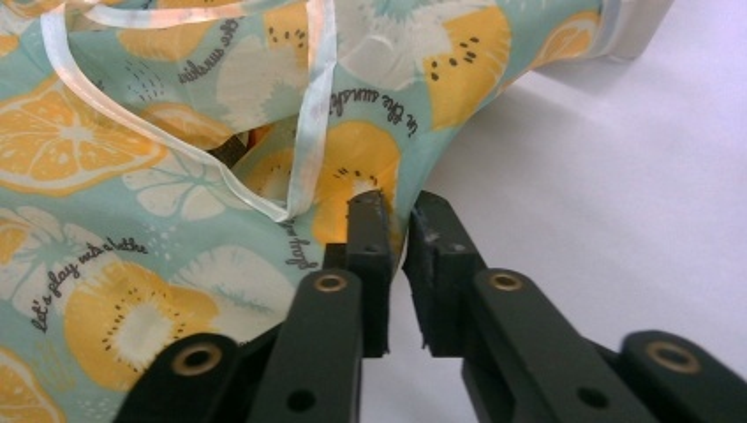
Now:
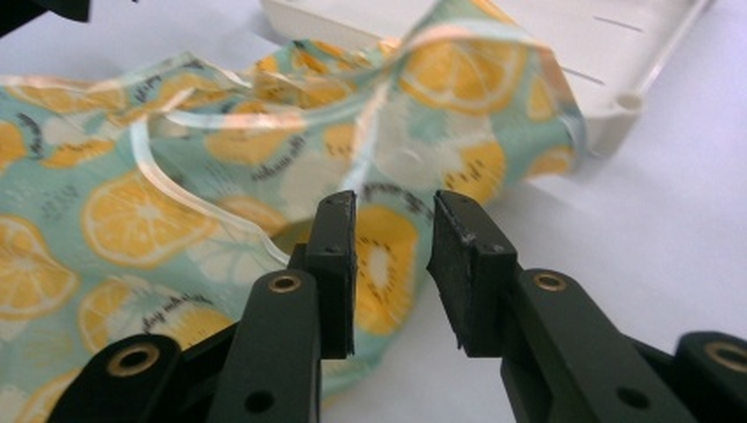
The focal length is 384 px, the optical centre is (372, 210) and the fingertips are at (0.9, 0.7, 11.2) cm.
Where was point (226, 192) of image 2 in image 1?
[152, 99]
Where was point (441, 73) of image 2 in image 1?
out of view
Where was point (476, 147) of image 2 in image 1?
[467, 13]
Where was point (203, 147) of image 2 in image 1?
[117, 40]
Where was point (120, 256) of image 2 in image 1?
[22, 178]
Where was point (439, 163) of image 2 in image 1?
[418, 44]
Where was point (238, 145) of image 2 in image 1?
[156, 35]
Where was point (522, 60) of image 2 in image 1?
out of view
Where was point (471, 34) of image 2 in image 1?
out of view
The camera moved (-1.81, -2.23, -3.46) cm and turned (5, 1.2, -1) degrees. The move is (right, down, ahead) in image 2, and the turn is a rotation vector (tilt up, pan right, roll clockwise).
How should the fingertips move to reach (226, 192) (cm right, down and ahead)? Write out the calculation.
Match in image 1: (152, 99)
Lens distortion: small
Without the rotation = (152, 99) rotated by (-5, -1.2, 1) degrees = (148, 130)
Disparity in x = 148 - 226 = -78 px
Pixels from centre = 148 - 372 = -224 px
Depth = (focal length × move right - pixels from centre × move ahead) / disparity = (384 × (-1.81) - (-224) × (-3.46)) / (-78) = (-695.04 - 775.04) / (-78) = -1470.08 / (-78) = 18.8 cm
Right of the camera = (x - centre x) × depth / focal length = (226 - 372) × 18.8 / 384 = -7.1 cm
Down from the camera = (y - centre y) × depth / focal length = (192 - 210) × 18.8 / 384 = -0.9 cm
Offset = (right, down, depth) - fingertips = (-7.1, -0.9, 18.8) - (0.9, 0.7, 11.2) = (-8.0, -1.6, 7.6) cm
Between the fingers? no
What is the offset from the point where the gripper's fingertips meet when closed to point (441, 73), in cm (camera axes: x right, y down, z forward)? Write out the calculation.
Match in image 1: out of view, so can't triangulate
Depth ≈ 14.5 cm
Right of the camera = (x - centre x) × depth / focal length = (441 - 372) × 14.5 / 384 = 2.6 cm
Down from the camera = (y - centre y) × depth / focal length = (73 - 210) × 14.5 / 384 = -5.2 cm
Offset = (right, down, depth) - fingertips = (2.6, -5.2, 14.5) - (0.9, 0.7, 11.2) = (1.7, -5.9, 3.3) cm
Between the fingers? no
